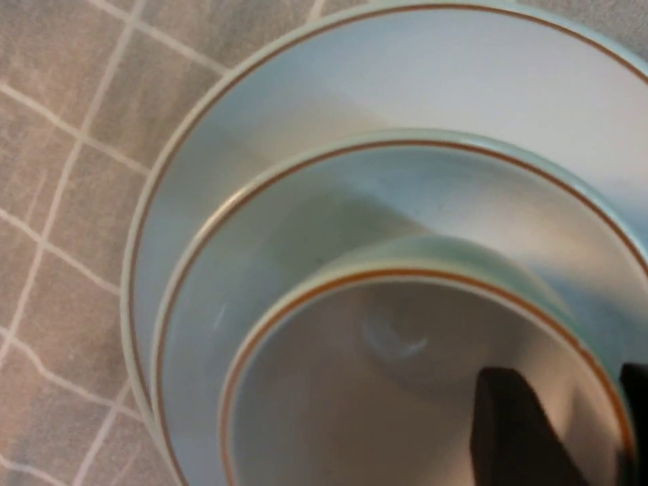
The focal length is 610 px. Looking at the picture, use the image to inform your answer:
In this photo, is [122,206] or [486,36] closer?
[486,36]

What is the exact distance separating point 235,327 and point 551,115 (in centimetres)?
10.7

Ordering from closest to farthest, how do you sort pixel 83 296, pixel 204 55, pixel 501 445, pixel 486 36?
pixel 501 445, pixel 486 36, pixel 204 55, pixel 83 296

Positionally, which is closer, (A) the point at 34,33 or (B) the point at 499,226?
(B) the point at 499,226

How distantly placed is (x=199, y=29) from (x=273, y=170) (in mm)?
51

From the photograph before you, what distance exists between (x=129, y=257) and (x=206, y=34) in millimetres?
72

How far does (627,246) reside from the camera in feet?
0.555

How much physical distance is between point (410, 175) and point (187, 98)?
7.5 centimetres

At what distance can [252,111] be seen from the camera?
178mm

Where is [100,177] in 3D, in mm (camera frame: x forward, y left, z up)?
(204, 73, 21)

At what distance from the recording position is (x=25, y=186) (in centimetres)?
21.0

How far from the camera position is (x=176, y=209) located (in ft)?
0.608

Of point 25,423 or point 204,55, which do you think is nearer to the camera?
point 204,55

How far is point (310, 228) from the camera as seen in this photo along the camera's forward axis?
0.177m

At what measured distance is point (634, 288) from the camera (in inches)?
6.73

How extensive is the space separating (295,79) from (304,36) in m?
0.012

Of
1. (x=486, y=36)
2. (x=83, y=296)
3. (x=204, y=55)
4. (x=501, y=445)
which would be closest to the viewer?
(x=501, y=445)

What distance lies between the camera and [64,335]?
216 mm

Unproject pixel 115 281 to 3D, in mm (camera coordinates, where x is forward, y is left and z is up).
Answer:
(209, 70, -13)

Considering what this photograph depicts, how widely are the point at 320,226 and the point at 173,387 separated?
0.208 ft

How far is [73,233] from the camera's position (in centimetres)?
20.9

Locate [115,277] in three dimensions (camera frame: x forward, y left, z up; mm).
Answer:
(208, 70, -12)

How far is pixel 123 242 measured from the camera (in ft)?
0.675
